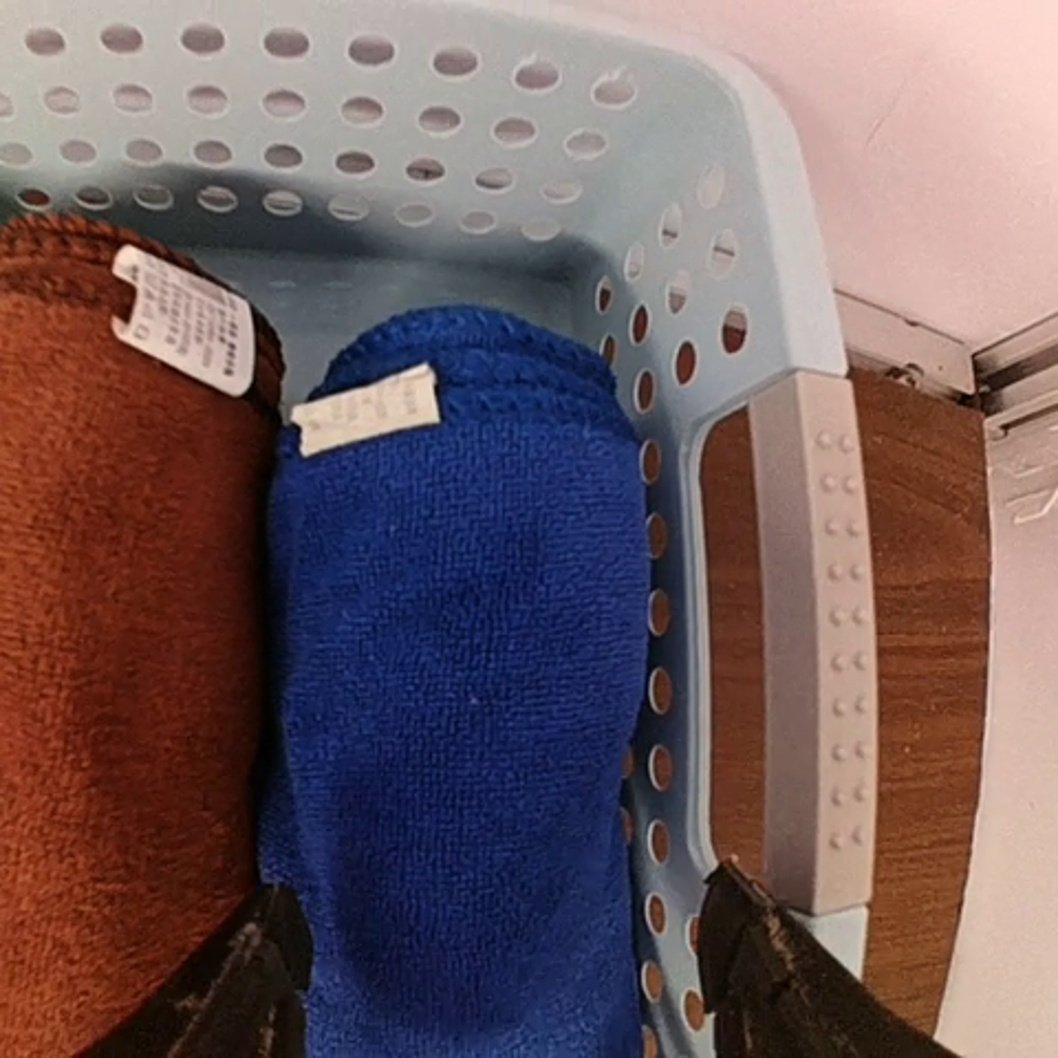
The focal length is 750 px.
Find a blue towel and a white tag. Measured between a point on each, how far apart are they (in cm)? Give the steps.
Blue towel: at (457, 571), depth ≈ 10.4 cm
White tag: at (192, 325), depth ≈ 10.5 cm
Offset across the image ≈ 5.5 cm
Depth offset = 10.5 − 10.4 = 0.1 cm
Straight-line distance = √(offset across the image² + depth offset²) = √(5.5² + 0.1²) = 5.5 cm
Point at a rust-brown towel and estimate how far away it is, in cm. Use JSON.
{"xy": [31, 821], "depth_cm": 8.1}
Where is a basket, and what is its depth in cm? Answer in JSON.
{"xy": [364, 159], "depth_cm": 14.2}
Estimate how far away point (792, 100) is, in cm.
15.2
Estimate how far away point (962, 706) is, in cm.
19.8
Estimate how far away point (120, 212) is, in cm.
15.0
